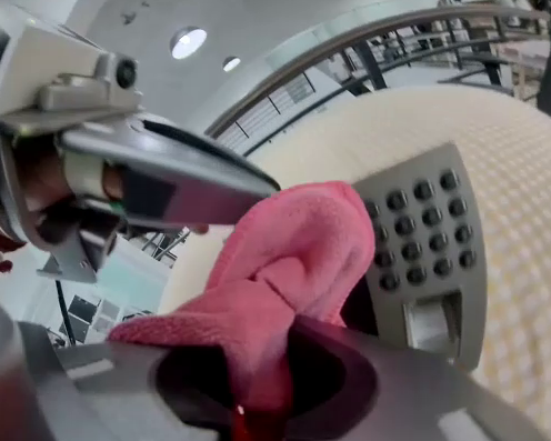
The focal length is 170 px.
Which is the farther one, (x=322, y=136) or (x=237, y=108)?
(x=237, y=108)

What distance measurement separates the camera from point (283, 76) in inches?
27.41

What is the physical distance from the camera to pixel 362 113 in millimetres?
428

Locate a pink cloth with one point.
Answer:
(287, 254)

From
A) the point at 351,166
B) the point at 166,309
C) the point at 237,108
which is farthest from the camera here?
the point at 237,108

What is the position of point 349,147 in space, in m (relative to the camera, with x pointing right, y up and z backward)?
(0.169, 0.170, -0.355)

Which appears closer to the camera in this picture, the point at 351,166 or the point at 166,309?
the point at 351,166

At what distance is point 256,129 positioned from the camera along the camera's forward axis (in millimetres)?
7251

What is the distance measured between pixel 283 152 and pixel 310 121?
228 millimetres

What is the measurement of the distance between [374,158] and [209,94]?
7765 millimetres

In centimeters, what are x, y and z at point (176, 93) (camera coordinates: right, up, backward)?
(-354.7, 464.8, -476.0)

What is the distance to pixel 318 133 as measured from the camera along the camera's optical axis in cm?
52.1

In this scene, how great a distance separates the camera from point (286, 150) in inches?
23.46

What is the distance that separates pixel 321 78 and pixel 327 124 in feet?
20.39

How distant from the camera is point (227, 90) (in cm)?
575.5

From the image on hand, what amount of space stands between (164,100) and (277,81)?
6660mm

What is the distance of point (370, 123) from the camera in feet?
1.20

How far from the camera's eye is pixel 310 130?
1.924 feet
